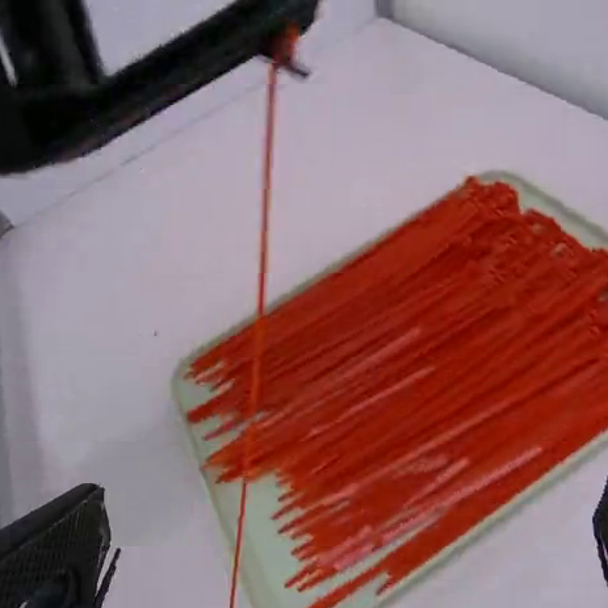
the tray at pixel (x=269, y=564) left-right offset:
left 57 mm
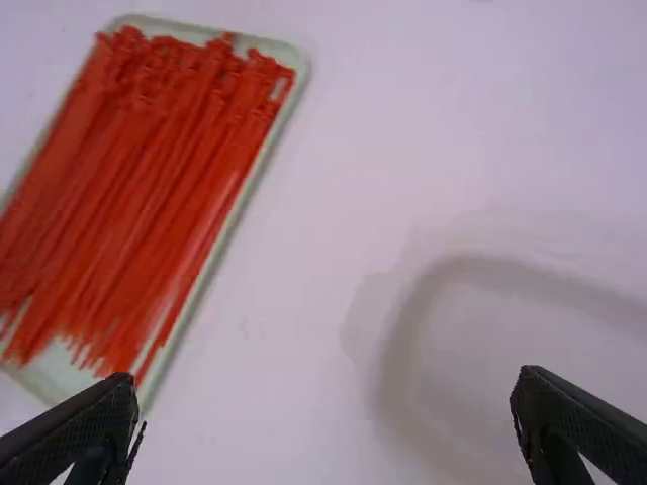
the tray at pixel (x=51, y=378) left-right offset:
left 239 mm
